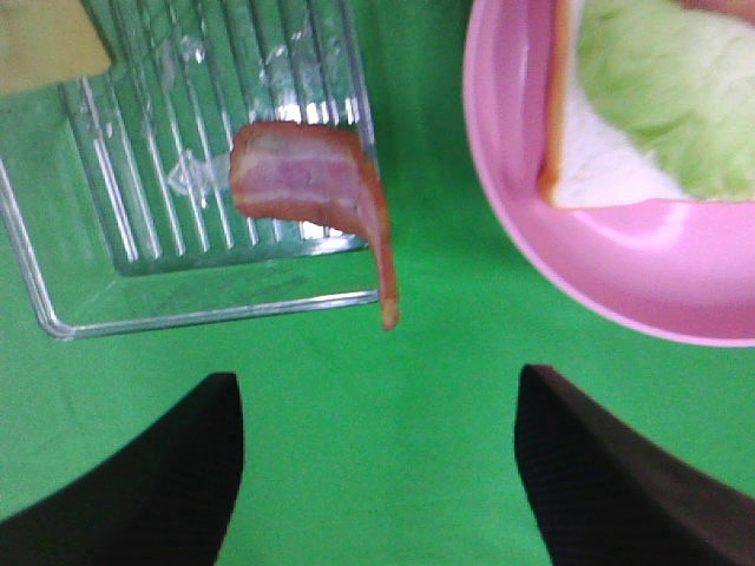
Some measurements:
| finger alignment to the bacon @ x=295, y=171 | Left by 3.1 cm, up by 2.0 cm |
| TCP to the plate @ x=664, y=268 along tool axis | 12.4 cm |
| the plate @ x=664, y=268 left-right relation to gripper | Right |
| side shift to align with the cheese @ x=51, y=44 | Left by 11.5 cm |
